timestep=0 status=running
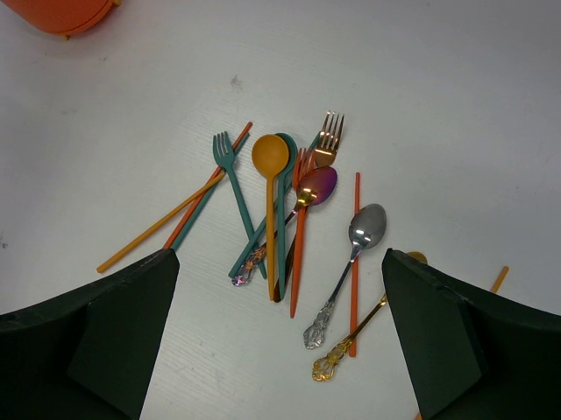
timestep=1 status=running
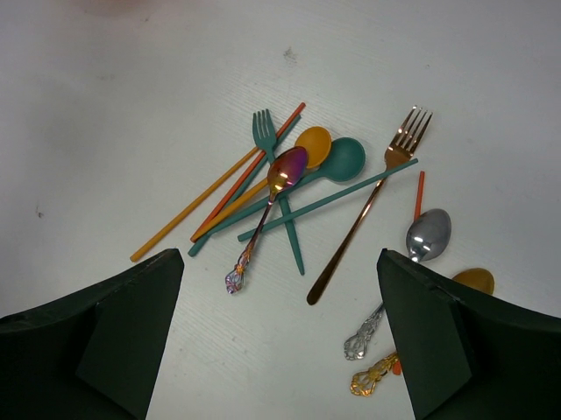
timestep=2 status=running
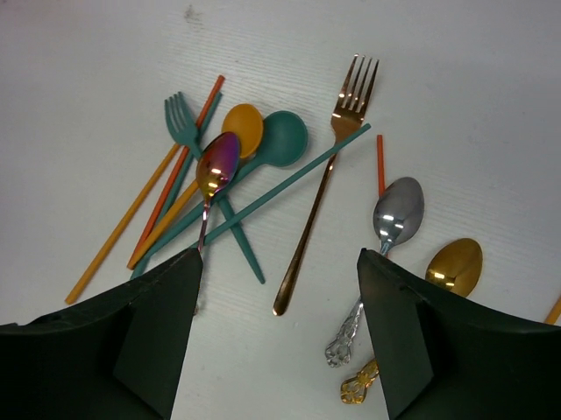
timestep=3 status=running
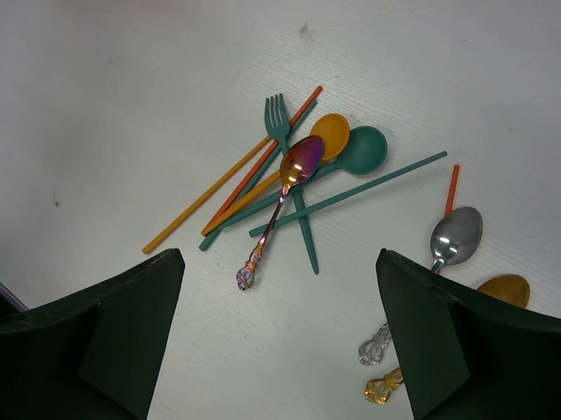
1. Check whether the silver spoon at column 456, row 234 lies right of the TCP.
Yep
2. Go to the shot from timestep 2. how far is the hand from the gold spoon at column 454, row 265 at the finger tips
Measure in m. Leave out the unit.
0.163
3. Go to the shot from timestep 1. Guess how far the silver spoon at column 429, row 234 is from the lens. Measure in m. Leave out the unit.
0.306
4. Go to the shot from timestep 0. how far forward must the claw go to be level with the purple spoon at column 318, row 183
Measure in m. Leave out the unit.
0.176
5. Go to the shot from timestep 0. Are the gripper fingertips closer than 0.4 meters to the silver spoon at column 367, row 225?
Yep
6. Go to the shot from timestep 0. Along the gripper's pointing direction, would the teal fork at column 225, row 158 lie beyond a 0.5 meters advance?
Nope
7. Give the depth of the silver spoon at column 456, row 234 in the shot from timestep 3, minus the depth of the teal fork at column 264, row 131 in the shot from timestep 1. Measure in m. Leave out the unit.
-0.081
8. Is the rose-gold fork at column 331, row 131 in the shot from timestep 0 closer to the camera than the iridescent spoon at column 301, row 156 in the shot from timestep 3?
Nope
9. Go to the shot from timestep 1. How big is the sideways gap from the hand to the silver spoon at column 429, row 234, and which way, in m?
right 0.134
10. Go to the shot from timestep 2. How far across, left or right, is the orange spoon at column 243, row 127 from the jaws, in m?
left 0.028
